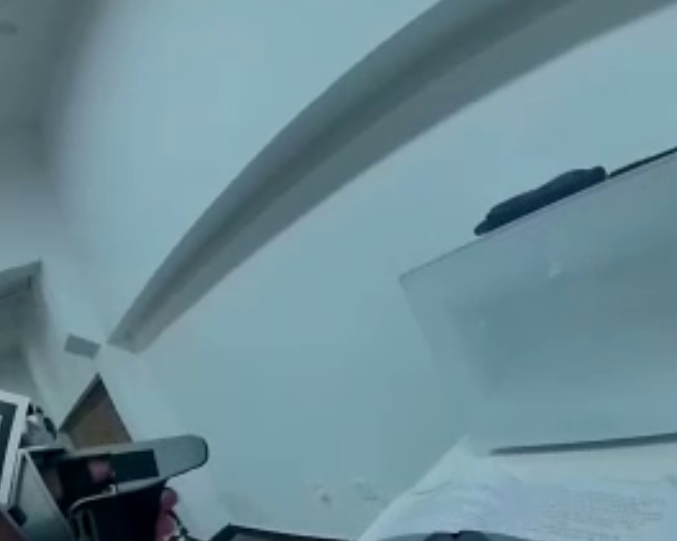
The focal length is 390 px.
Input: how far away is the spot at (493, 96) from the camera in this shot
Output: 79.6 centimeters
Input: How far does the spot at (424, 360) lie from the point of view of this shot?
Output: 104.6 centimeters
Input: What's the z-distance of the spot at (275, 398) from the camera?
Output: 156.8 centimeters
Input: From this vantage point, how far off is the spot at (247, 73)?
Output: 106.7 centimeters
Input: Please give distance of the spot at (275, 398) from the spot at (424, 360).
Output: 77.1 centimeters
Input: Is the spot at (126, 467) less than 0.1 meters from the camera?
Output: No
